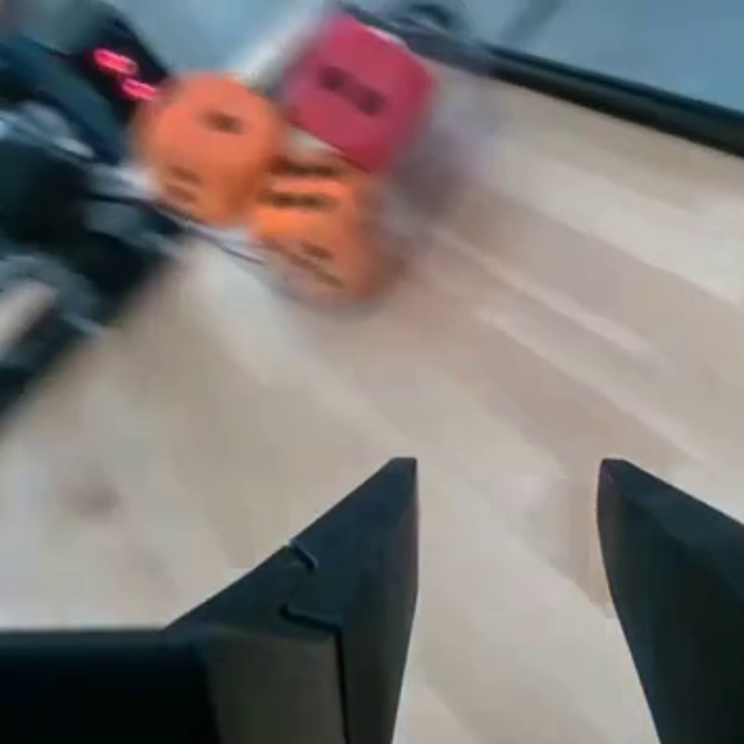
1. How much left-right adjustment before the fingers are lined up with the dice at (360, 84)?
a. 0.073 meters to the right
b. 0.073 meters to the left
b
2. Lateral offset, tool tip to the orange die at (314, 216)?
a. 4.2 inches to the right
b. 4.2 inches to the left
b
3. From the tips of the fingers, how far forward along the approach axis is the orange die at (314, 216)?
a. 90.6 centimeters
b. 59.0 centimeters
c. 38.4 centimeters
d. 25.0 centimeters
c
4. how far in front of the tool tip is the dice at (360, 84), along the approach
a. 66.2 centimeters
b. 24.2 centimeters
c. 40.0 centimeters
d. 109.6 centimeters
c
